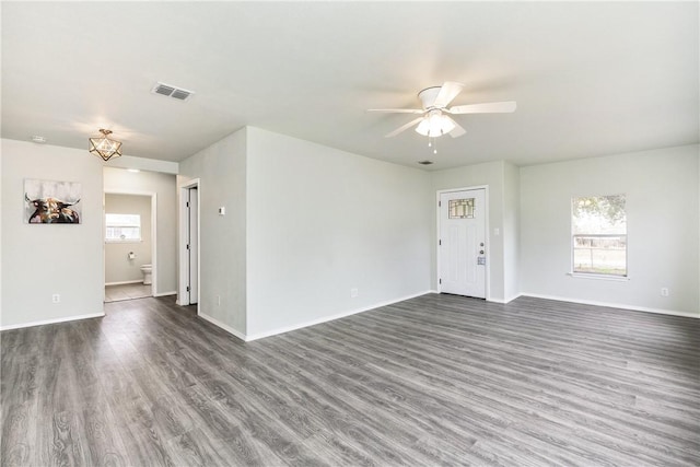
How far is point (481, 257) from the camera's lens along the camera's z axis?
6145 mm

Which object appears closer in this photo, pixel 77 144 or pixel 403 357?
pixel 403 357

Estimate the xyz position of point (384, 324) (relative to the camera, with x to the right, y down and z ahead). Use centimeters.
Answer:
(50, 132, 465)

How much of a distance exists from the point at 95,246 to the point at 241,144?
3.15m

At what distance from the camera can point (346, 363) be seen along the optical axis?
3.29m

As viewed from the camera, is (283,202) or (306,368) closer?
(306,368)

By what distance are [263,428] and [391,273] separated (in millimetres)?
3988

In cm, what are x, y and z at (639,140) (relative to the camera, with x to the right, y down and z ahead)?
(413, -133, 458)

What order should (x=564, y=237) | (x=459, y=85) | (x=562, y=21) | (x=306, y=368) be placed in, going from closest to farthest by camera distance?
(x=562, y=21)
(x=459, y=85)
(x=306, y=368)
(x=564, y=237)

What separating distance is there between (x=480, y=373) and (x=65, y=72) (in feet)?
14.4

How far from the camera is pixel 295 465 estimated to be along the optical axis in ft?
6.14

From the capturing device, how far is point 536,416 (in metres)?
2.33

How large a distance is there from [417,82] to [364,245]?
3092 mm

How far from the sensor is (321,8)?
1849mm

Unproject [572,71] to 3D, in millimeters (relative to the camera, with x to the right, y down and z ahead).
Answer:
(1797, -1307, 2592)

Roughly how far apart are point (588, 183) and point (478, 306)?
2.93 metres

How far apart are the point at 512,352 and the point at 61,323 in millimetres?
6118

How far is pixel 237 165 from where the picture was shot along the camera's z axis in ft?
13.5

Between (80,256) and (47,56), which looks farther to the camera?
(80,256)

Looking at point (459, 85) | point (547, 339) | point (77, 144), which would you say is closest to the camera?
point (459, 85)

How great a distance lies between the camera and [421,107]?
327 centimetres

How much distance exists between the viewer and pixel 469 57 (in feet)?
7.72

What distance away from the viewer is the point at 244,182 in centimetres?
397
